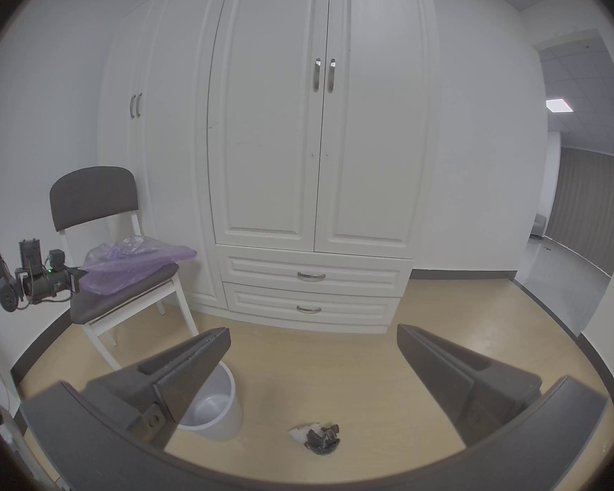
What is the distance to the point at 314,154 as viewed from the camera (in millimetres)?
542

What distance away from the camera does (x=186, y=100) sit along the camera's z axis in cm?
47.8

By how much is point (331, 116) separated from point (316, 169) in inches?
6.99

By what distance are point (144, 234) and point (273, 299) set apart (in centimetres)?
71.8

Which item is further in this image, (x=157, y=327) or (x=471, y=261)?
(x=471, y=261)

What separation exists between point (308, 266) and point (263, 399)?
1.752ft

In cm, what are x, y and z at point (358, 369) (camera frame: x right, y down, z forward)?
(21.7, 52.5, 67.7)

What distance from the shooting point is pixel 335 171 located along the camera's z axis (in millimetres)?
559

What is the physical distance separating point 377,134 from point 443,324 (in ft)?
3.512

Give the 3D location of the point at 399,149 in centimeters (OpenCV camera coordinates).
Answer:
(29.8, -30.7, 50.7)

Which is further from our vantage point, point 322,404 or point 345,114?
point 322,404

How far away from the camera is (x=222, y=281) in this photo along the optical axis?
78.1 cm

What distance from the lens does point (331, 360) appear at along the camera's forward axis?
0.721 meters

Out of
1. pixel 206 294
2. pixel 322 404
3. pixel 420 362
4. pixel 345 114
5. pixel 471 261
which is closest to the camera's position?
pixel 420 362

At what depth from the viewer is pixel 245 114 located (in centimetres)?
50.0

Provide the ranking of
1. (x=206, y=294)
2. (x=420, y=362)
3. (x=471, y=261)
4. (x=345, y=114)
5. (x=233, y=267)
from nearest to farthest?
(x=420, y=362)
(x=345, y=114)
(x=233, y=267)
(x=206, y=294)
(x=471, y=261)

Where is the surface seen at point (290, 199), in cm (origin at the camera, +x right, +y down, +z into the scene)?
(-5.6, -15.7, 60.9)

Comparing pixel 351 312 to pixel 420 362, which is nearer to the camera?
pixel 420 362

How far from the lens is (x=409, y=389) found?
56.8 cm

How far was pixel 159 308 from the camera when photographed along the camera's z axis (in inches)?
32.46

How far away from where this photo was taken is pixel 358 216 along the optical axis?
2.008 ft

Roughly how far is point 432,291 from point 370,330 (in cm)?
70.1

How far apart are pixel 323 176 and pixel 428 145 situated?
37.2 cm
